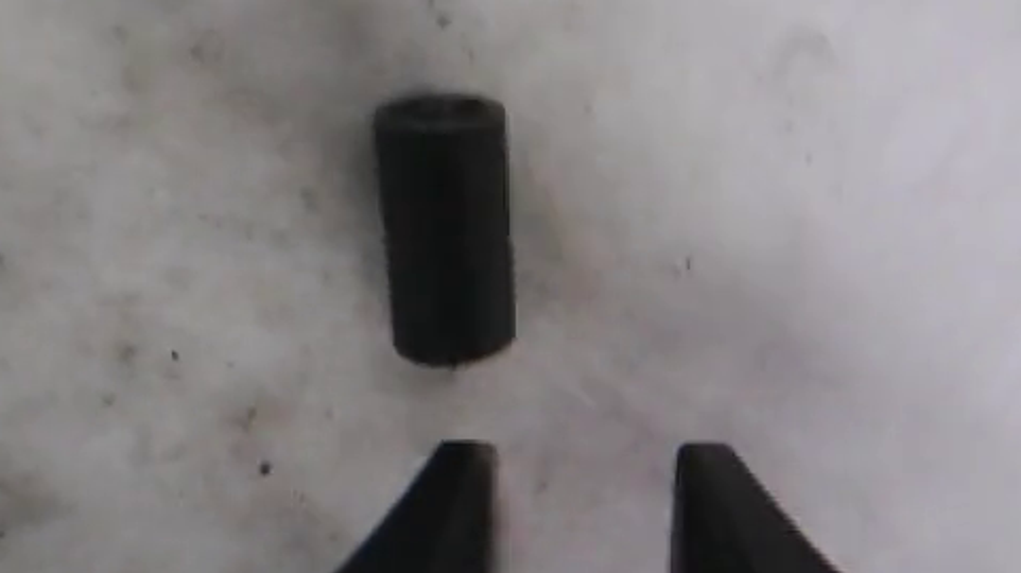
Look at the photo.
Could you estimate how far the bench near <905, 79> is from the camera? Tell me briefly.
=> The bench near <905, 79> sits about 0.189 metres away.
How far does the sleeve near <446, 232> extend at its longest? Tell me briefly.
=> 0.038 metres, roughly.
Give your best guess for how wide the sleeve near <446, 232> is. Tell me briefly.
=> It measures about 0.017 metres.
